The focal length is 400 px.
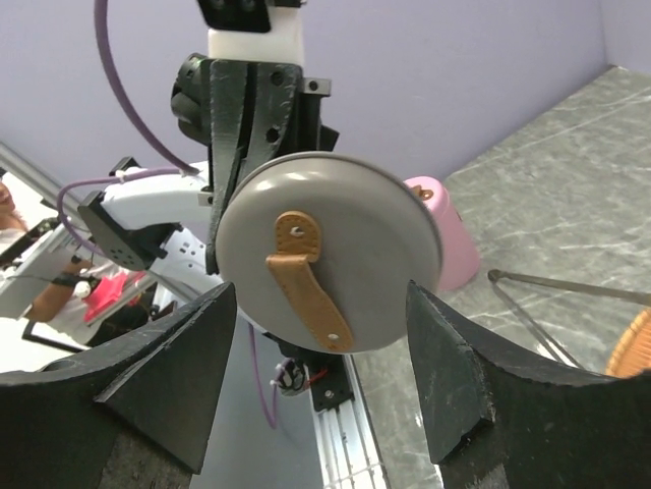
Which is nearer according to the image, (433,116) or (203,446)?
(203,446)

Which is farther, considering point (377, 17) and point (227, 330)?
point (377, 17)

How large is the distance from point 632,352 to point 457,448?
0.465 m

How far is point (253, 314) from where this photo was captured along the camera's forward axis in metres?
0.202

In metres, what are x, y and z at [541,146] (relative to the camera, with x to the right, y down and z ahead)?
(0.395, -0.181, 0.751)

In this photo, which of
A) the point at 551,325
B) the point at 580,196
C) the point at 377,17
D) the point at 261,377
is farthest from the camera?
the point at 261,377

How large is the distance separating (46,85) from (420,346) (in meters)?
0.769

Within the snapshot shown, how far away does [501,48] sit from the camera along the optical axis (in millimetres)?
759

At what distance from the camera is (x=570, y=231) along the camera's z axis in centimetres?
59.7

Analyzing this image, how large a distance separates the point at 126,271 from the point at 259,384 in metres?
0.918

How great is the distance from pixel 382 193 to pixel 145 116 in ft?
2.195

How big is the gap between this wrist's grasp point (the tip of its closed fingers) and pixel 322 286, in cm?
2.8

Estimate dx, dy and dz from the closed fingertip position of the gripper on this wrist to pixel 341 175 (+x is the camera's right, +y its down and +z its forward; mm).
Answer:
(9, -44, 8)

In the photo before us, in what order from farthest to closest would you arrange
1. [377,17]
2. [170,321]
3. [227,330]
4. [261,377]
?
1. [261,377]
2. [377,17]
3. [227,330]
4. [170,321]

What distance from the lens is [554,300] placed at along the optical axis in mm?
542

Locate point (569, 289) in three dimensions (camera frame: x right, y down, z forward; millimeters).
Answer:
(320, 64, 538)

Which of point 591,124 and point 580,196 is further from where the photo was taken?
point 591,124

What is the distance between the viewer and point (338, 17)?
0.682 m

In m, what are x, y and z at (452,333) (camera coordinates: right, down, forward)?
(0.028, 0.022, 0.094)

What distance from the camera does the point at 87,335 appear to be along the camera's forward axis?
4.846 feet

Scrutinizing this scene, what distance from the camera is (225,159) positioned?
22.1 centimetres

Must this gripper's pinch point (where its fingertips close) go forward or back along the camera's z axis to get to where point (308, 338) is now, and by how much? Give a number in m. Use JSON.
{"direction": "forward", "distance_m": 0.055}

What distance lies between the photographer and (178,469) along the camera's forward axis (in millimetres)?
95

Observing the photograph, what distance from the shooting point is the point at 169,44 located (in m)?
0.643

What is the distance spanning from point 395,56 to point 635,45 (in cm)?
44.0

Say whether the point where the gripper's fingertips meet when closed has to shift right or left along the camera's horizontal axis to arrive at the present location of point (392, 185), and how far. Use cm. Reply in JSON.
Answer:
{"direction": "right", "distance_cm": 2.9}
